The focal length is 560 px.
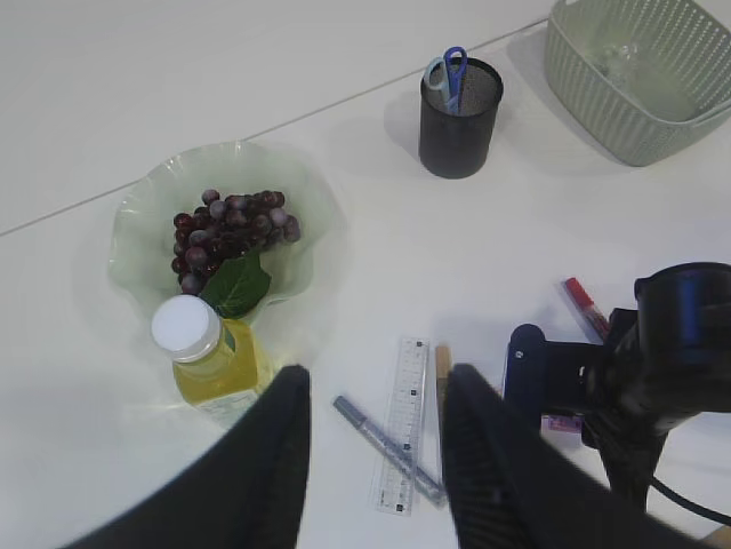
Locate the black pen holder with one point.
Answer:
(459, 120)

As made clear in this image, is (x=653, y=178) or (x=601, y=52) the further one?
(x=601, y=52)

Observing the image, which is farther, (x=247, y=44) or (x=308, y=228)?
(x=247, y=44)

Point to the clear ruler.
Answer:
(402, 424)

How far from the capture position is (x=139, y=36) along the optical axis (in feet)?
2.557

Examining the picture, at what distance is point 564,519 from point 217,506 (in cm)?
4.2

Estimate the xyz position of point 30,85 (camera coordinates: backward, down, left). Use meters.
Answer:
(-0.748, -0.225, 0.444)

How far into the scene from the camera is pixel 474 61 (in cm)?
58.7

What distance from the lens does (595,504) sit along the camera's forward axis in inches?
2.76

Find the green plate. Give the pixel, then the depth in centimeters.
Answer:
[138,219], 59.0 centimeters

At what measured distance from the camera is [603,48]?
0.707 meters

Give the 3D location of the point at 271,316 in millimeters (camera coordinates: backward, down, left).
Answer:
(-576, 62, 98)

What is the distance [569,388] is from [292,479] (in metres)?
0.341

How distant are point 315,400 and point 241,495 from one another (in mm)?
473

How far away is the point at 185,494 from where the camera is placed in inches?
2.86

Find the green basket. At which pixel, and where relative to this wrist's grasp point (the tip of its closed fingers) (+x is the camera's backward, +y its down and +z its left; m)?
(640, 69), offset (-0.553, -0.253, -0.322)

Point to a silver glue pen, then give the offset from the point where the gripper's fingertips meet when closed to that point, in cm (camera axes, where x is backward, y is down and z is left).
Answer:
[383, 439], offset (-38.5, 13.3, -1.2)

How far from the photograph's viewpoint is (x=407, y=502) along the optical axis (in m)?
0.485

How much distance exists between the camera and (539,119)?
0.671 metres

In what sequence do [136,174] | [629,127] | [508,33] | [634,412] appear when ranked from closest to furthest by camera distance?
[634,412] → [629,127] → [136,174] → [508,33]

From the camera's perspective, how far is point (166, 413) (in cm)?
53.7

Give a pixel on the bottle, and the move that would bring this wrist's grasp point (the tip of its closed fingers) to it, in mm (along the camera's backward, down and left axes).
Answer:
(207, 360), offset (-254, 38, 108)

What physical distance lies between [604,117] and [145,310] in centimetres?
50.9
